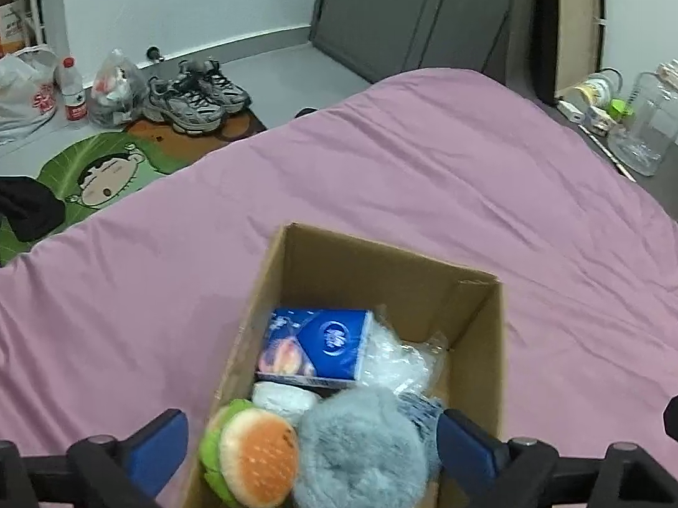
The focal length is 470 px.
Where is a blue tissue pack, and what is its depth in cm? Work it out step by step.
Pixel: (310, 347)
Opposite edges: (312, 386), (316, 309)
Apparent size = sqrt((316 - 312)^2 + (386 - 309)^2) = 77 px
Physical size ≈ 5.2 cm
Distance from the camera = focal length * physical size / apparent size = 470 * 5.2 / 77 = 31.7 cm
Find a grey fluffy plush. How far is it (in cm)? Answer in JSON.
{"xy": [362, 459], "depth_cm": 23.8}
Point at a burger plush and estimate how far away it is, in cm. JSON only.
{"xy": [248, 451], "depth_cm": 20.3}
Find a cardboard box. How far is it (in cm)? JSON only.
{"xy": [317, 268], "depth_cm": 32.3}
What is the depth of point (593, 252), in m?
0.462
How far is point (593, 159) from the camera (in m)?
0.566
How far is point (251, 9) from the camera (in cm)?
130.0
